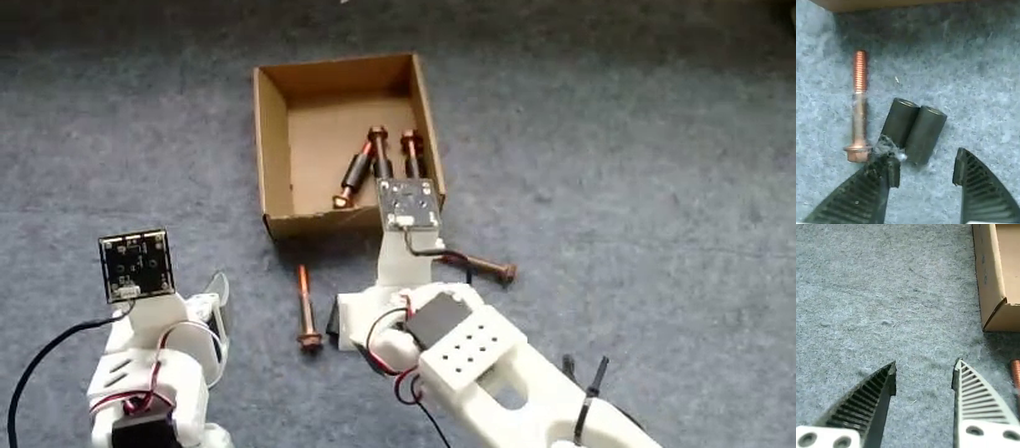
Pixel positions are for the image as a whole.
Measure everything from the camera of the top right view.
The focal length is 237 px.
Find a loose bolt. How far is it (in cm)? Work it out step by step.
Pixel: (858, 111)
Edge pixels: (856, 162), (867, 61)
Size in the image = √((867 − 856)² + (162 − 61)²) = 102 px
Real size ≈ 6.8 cm
Depth = focal length × real size ÷ size in the image = 237 × 6.8 ÷ 102 = 15.8 cm
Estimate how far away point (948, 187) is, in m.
0.16
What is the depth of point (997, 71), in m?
0.15
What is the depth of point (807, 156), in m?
0.18
